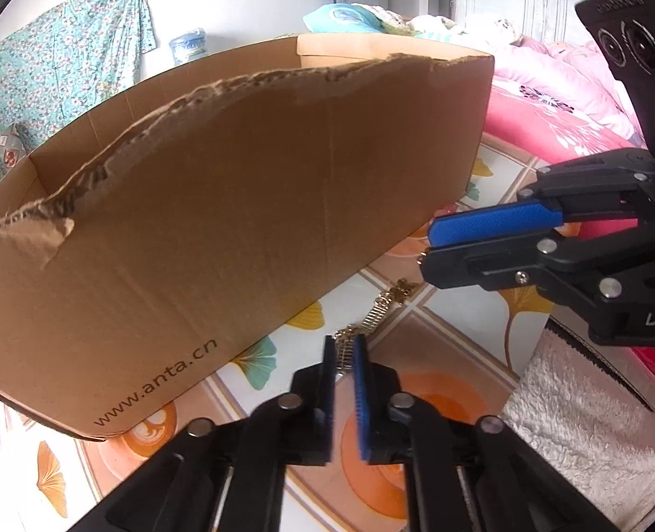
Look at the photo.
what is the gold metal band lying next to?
the cardboard box
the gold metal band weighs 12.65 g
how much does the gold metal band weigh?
12.65 g
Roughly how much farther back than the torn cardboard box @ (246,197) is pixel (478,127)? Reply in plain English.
Measured from the camera, pixel (478,127) sits behind the torn cardboard box @ (246,197) by 6.5 centimeters.
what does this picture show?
it shows black gripper jaws at a gold metal band beside a torn cardboard box on a patterned surface.
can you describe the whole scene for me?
a big brown cardboard box with a rough torn edge sits on a patterned surface with leaf and coffee cup designs. black gripper jaws reach in from the bottom towards a gold metal band, and another black gripper with a blue pad comes in from the right. behind them there's pink floral bedding, a blue floral cloth and a clear plastic bottle.
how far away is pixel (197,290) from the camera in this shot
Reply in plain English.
Pixel (197,290) is at a depth of 8.7 centimeters.
